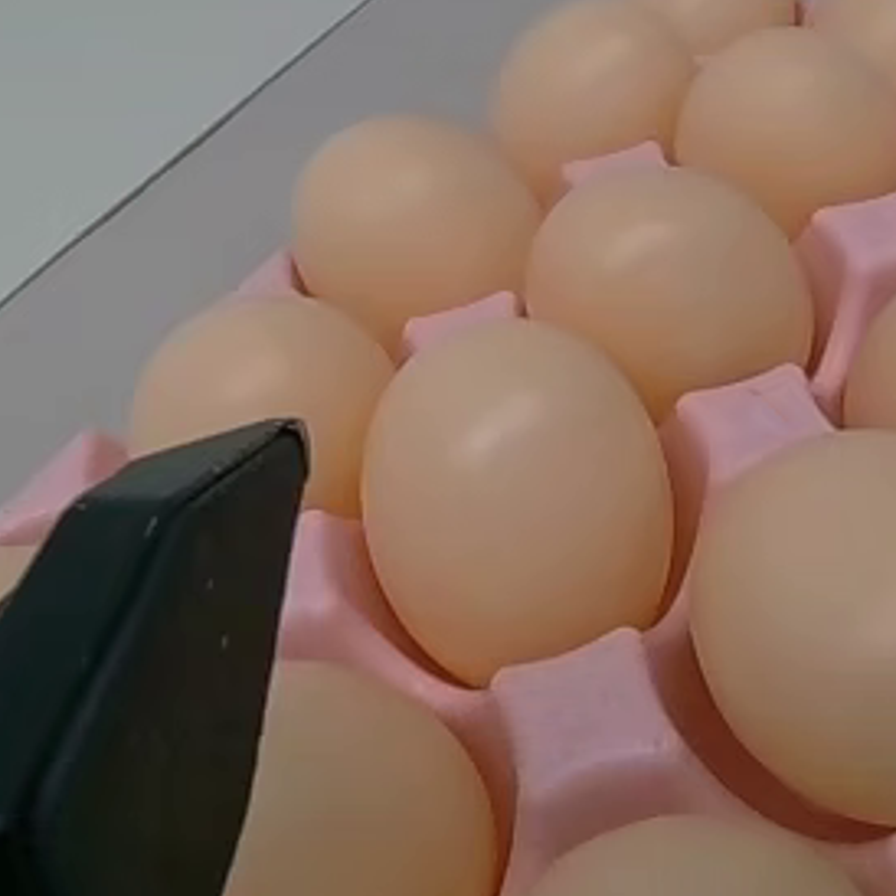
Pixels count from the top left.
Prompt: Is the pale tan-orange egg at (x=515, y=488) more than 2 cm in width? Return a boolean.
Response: true

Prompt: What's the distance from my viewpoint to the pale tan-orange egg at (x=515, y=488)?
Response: 14.6 cm

